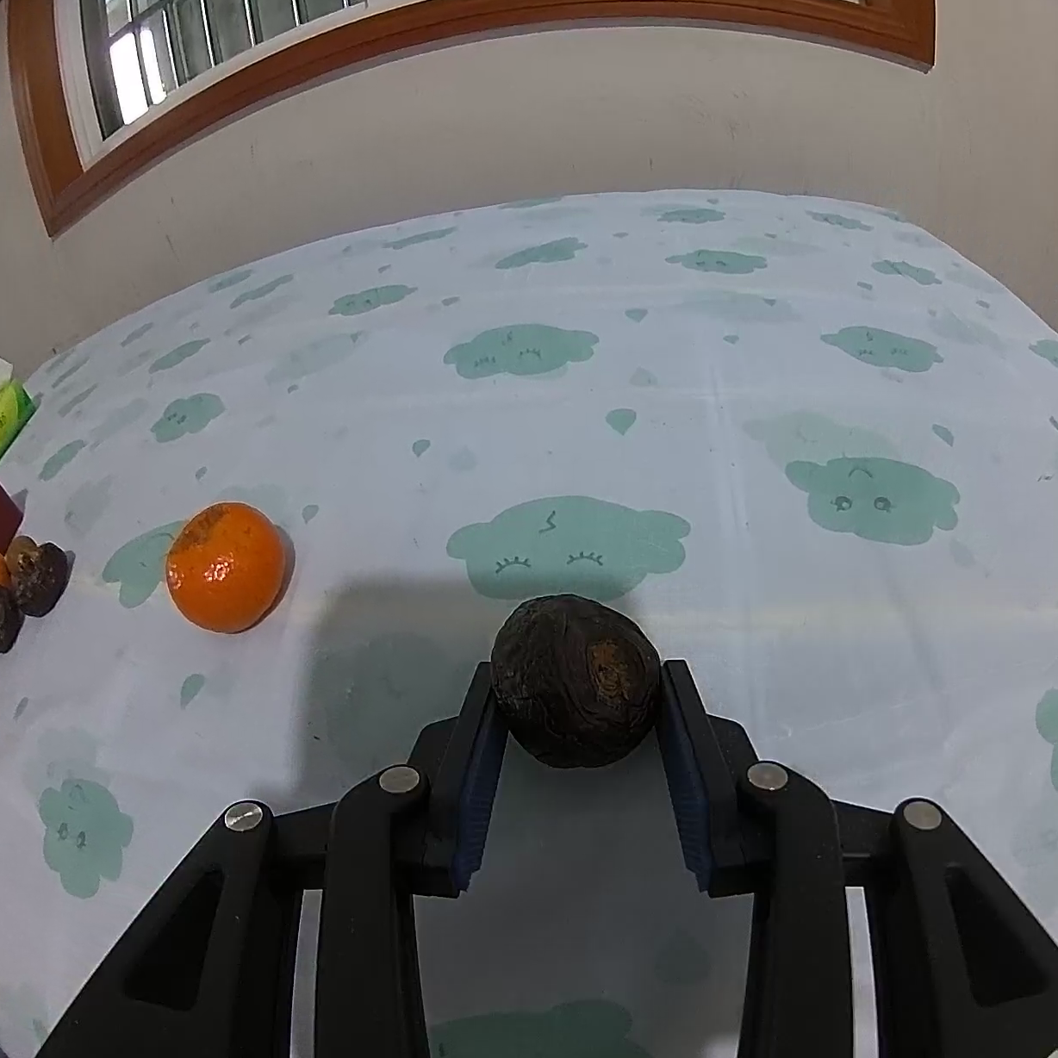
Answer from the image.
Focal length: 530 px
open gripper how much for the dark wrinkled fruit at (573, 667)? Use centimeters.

Roughly 3 cm

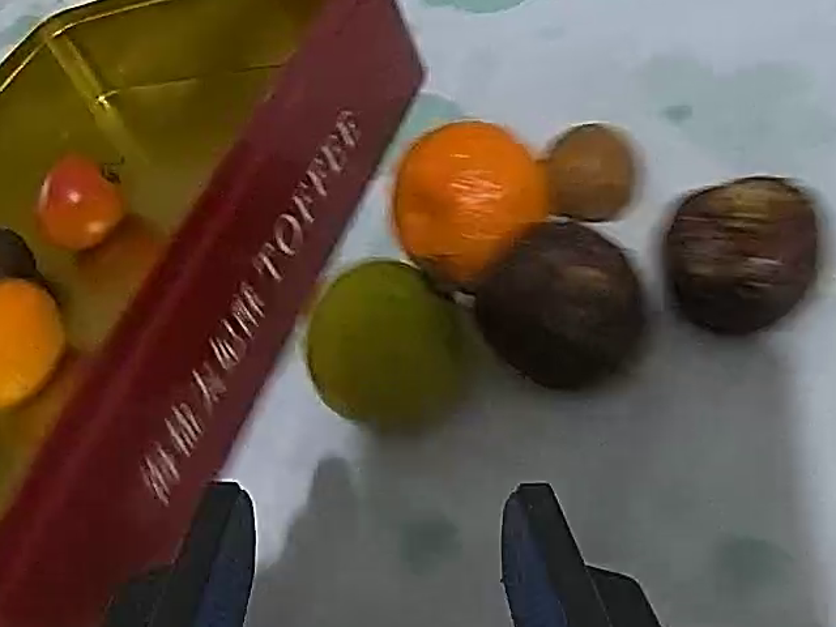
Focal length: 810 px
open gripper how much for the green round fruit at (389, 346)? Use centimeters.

Roughly 3 cm

